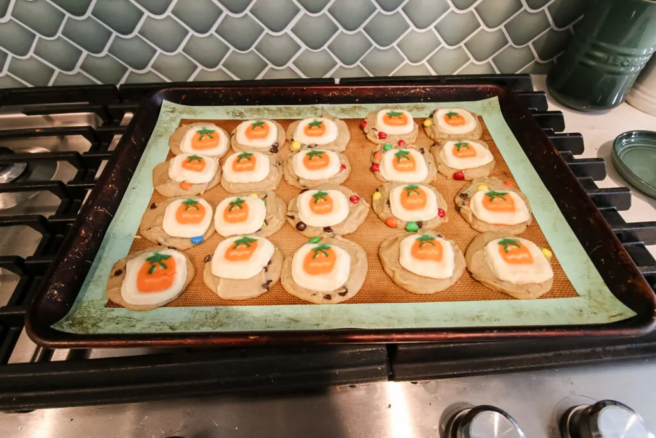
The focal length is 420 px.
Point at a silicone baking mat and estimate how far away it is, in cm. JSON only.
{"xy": [377, 291], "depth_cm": 35.5}
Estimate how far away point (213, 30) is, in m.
0.454
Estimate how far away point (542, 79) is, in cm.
52.2
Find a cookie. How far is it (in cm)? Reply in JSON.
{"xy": [325, 270], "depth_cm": 35.1}
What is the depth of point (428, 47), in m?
0.483
